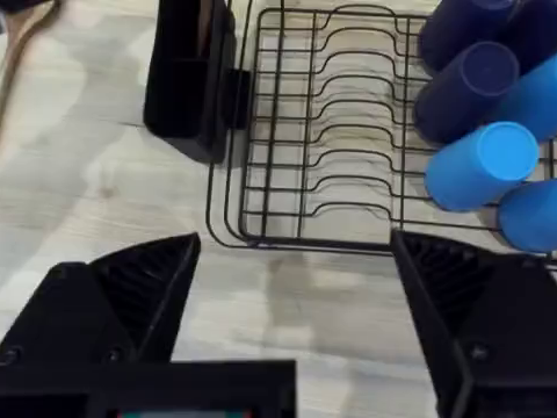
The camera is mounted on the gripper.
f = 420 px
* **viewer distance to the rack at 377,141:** 48.2 centimetres
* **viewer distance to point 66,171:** 49.6 centimetres
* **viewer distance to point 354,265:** 46.3 centimetres
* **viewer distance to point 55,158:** 49.9 centimetres
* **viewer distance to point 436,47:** 43.7 centimetres
